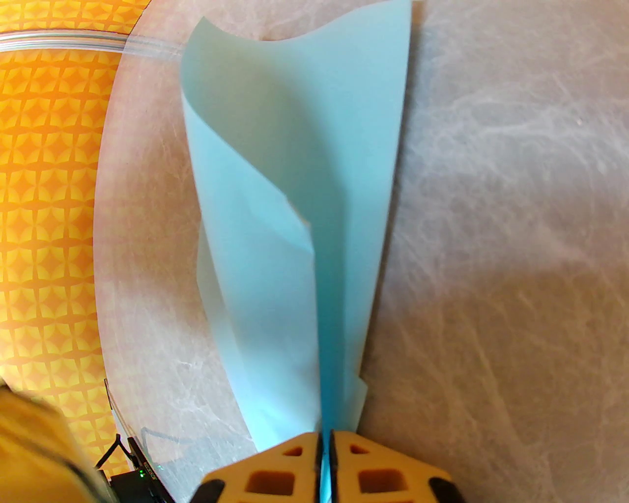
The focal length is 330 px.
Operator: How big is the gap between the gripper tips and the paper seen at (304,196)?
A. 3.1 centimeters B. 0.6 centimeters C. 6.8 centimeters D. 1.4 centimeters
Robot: C. 6.8 centimeters
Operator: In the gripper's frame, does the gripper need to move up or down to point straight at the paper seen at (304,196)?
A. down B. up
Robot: B. up
